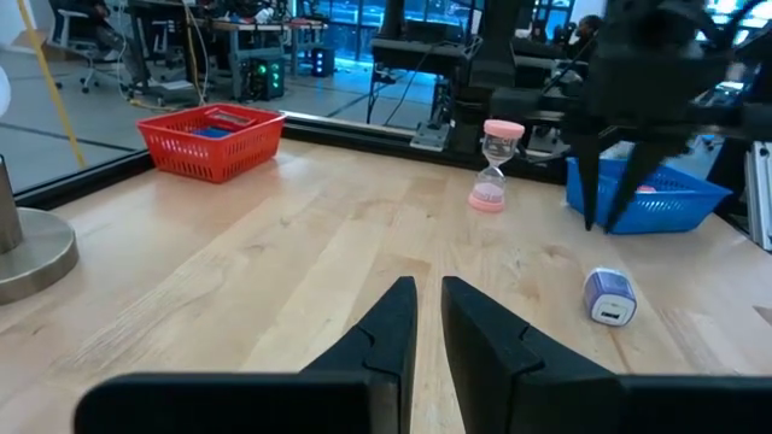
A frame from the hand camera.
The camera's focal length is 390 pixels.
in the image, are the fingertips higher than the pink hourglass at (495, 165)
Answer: No
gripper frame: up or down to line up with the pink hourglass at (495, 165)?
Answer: down
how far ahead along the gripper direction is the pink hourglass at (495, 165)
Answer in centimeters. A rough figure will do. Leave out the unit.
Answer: 36
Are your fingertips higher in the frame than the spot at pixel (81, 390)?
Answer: Yes
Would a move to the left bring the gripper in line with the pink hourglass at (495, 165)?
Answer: No
